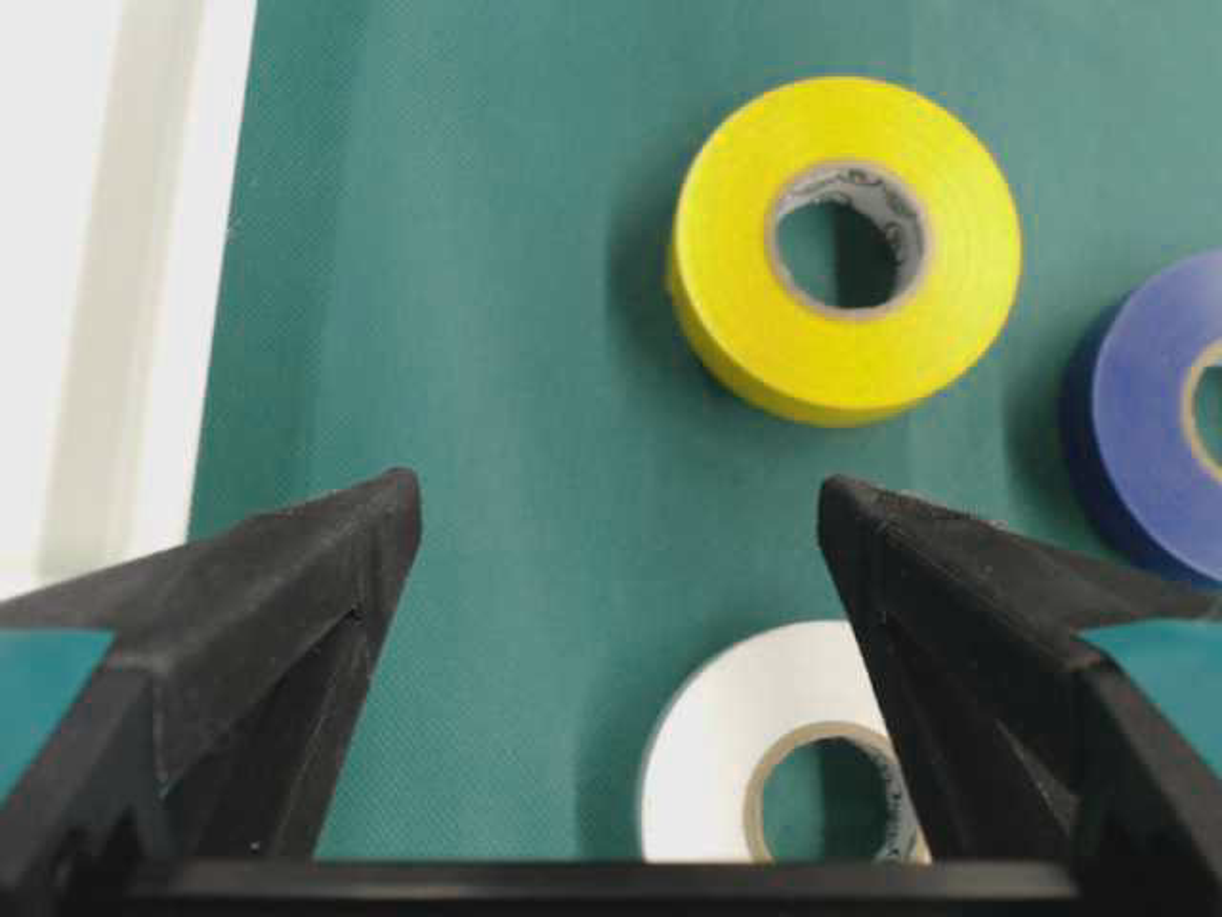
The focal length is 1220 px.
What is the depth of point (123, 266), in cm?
26.4
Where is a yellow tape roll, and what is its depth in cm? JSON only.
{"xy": [863, 144], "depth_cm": 26.3}
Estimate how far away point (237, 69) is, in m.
0.23
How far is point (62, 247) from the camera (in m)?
0.26
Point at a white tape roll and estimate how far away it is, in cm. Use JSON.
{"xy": [787, 688], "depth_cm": 24.0}
